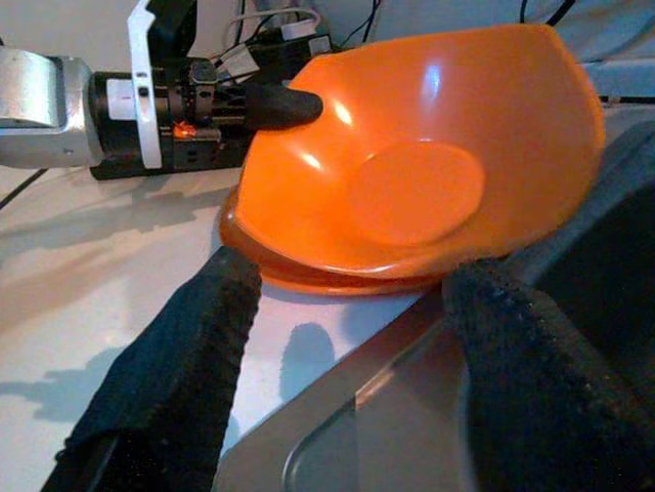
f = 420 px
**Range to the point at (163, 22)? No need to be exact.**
25 cm

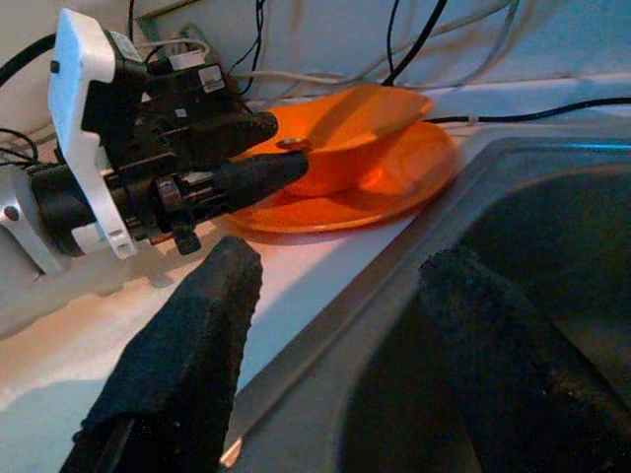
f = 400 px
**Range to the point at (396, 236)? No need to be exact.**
26 cm

